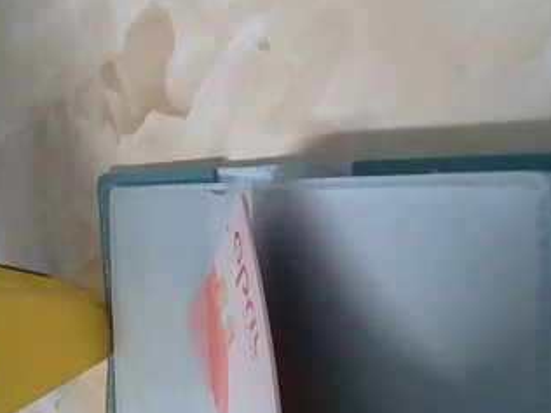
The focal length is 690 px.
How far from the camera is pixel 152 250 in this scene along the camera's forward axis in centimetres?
16.4

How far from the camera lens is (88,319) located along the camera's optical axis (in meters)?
0.178

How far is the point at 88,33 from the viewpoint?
7.61 inches

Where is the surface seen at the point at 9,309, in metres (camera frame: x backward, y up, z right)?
(-0.166, -0.025, -0.065)

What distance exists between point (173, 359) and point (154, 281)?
0.76 inches

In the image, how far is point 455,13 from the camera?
3.81 inches

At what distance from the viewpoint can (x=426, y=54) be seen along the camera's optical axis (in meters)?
0.101

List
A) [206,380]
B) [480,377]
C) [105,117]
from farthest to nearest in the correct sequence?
[105,117] → [206,380] → [480,377]

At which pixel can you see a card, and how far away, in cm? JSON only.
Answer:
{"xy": [251, 361], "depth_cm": 10.4}

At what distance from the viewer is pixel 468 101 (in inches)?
3.76

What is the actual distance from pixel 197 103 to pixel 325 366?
7.0 centimetres

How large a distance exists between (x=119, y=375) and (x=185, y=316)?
45 mm

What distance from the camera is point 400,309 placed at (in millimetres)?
92

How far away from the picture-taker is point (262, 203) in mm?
119

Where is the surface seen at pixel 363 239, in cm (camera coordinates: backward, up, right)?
(-9.9, -0.5, 1.3)

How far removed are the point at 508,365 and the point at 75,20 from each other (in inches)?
6.45

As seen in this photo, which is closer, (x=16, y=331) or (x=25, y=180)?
(x=16, y=331)

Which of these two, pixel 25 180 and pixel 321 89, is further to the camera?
pixel 25 180
